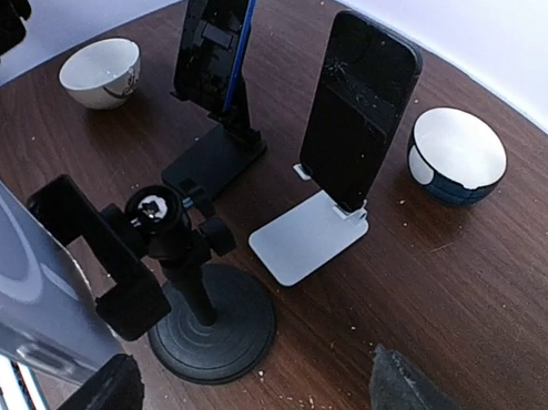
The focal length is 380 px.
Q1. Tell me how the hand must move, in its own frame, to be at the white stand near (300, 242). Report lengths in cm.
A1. right: 4.6, then down: 11.7, then forward: 23.9

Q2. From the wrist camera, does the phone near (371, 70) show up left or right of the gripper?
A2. right

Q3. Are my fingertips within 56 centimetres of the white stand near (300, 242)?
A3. Yes

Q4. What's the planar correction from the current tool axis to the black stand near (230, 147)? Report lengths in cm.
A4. left: 2.5, then down: 6.0

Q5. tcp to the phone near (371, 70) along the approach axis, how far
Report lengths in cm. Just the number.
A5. 17.1

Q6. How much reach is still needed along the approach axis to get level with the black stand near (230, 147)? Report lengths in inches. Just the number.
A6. 13.8

